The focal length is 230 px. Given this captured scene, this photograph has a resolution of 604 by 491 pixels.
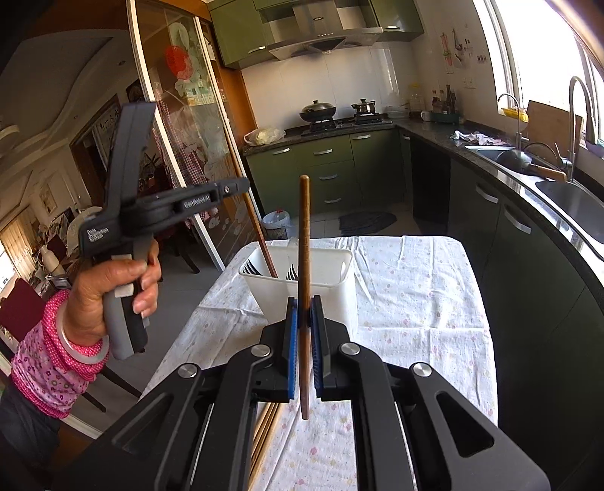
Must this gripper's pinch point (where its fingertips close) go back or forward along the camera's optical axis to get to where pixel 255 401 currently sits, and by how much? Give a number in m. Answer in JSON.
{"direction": "back", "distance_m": 0.064}

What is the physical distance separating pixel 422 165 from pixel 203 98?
1.536 m

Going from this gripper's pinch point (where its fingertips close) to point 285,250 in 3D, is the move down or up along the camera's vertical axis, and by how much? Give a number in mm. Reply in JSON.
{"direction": "up", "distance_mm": 35}

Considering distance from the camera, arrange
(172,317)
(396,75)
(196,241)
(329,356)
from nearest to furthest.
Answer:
(329,356) < (172,317) < (396,75) < (196,241)

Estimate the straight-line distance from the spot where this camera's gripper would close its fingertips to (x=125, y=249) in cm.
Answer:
13.1

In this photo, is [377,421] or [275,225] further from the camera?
[275,225]

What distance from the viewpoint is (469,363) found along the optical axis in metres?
0.247

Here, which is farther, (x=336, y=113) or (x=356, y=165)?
(x=336, y=113)

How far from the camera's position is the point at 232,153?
1589 mm

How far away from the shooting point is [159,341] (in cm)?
136.4

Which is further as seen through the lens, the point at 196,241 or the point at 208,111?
the point at 196,241

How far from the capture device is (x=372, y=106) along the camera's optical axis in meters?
1.676

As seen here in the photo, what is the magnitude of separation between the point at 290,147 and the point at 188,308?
1487 mm

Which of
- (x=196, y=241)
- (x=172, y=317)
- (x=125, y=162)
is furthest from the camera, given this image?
(x=196, y=241)

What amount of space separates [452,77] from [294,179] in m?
1.645

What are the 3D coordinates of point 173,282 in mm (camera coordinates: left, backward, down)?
(1178, -1920, 303)

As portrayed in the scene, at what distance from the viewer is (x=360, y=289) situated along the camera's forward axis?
0.434 meters

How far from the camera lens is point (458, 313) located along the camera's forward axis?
0.321m

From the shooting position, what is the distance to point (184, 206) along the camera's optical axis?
14.9 centimetres

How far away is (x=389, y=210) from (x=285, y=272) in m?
1.887

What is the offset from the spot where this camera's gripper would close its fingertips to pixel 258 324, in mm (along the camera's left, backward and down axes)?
(81, -292, 106)

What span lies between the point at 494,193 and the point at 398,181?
1359 millimetres

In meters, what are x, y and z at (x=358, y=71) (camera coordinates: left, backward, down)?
(-0.564, -1.708, -1.722)

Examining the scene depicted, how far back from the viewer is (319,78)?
1.802 m

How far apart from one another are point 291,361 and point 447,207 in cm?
118.6

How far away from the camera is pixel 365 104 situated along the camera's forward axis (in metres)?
1.661

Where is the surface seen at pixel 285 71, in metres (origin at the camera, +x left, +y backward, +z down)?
(0.137, -1.784, -1.733)
